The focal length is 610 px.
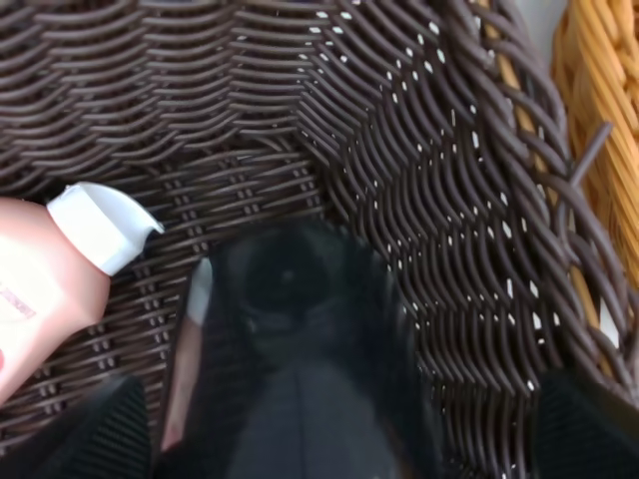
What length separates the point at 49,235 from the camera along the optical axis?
0.682 feet

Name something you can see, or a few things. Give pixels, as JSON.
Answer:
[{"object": "grey translucent cup", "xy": [301, 319]}]

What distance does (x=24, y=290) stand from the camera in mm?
202

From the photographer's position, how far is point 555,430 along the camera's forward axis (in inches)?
4.16

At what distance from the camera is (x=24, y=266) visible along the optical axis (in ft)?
0.665

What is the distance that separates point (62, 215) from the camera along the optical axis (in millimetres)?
210
